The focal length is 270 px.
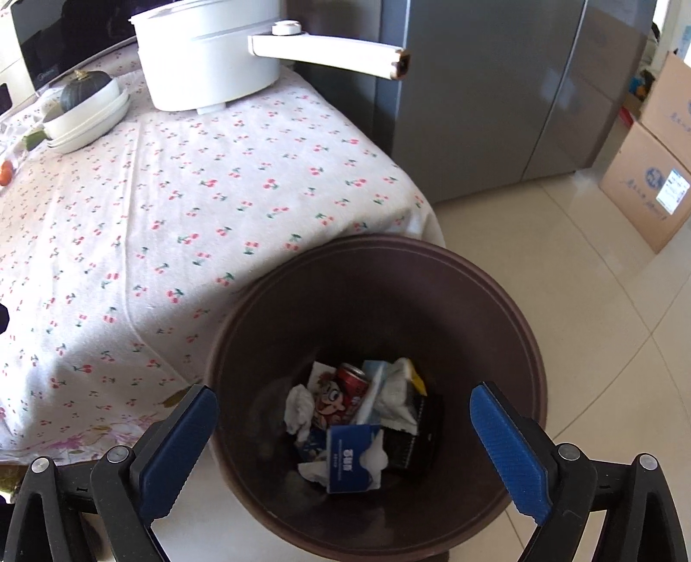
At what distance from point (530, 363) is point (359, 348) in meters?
0.24

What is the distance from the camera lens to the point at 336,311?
0.32 m

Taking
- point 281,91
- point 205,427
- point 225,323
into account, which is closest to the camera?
point 205,427

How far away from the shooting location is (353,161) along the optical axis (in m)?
0.28

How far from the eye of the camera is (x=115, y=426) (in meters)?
0.26

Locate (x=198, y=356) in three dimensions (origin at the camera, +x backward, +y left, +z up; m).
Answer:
(-0.253, 0.131, -0.059)

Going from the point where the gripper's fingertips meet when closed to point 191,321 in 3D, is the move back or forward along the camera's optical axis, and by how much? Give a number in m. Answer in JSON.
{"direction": "forward", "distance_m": 0.086}

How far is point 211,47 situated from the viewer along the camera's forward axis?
27.8 centimetres

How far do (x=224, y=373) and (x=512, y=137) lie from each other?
0.69m

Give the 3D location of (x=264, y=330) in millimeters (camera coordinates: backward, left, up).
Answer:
(-262, 69, -35)

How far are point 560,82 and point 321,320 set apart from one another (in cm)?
73.0

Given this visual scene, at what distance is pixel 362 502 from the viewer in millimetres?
305

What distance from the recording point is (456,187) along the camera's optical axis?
0.60 meters

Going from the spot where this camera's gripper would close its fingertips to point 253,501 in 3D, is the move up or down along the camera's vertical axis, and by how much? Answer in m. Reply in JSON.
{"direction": "down", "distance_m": 0.100}

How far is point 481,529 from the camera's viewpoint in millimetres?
145

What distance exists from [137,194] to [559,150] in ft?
3.15

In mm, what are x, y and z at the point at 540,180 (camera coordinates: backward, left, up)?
(-766, -601, 336)

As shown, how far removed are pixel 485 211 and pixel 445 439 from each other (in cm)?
53.8

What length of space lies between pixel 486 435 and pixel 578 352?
59.1cm

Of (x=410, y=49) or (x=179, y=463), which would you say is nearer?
(x=179, y=463)

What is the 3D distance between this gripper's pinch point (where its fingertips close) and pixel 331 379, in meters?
0.28

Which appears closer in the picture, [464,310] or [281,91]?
[464,310]

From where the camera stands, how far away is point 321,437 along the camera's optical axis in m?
0.38

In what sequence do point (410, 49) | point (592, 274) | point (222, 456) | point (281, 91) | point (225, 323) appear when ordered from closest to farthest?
1. point (222, 456)
2. point (225, 323)
3. point (410, 49)
4. point (281, 91)
5. point (592, 274)

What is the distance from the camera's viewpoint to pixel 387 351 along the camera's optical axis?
0.42m

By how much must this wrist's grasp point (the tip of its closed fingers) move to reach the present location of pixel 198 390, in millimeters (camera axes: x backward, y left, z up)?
(33, 52, 1)
